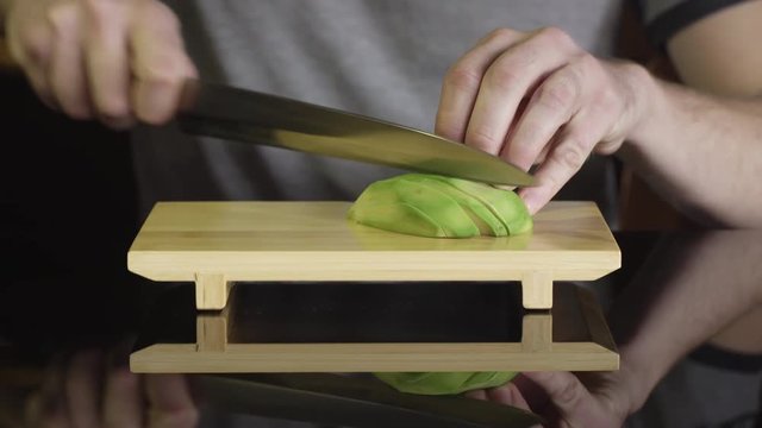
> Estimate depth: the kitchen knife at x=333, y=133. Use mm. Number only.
947
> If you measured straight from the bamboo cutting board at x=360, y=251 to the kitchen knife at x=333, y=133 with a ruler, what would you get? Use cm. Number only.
6.9
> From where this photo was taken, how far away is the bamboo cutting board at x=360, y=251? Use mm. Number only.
922
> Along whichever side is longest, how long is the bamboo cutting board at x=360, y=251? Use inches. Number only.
10.0
